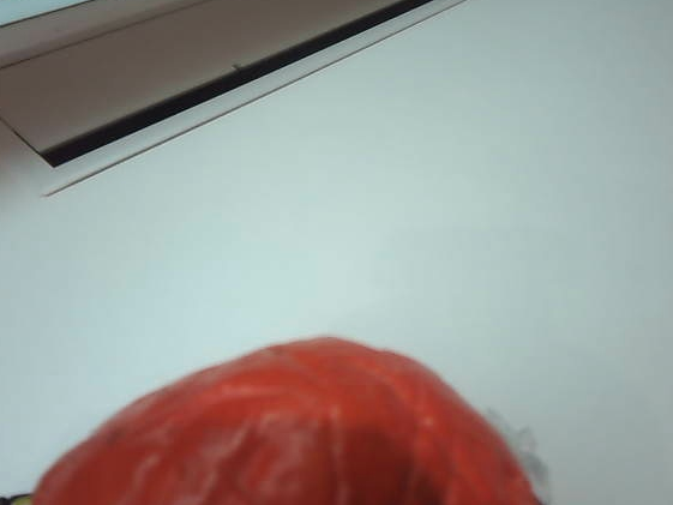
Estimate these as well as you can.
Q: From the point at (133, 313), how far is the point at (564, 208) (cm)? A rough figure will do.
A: Approximately 20 cm.
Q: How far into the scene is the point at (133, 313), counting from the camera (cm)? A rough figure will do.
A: Approximately 20 cm.
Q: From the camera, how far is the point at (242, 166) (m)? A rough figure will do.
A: Approximately 0.26 m.
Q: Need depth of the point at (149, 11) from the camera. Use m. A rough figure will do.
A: Approximately 0.36 m.
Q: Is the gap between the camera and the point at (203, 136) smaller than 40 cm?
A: Yes.
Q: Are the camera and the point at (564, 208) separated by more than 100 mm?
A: Yes.
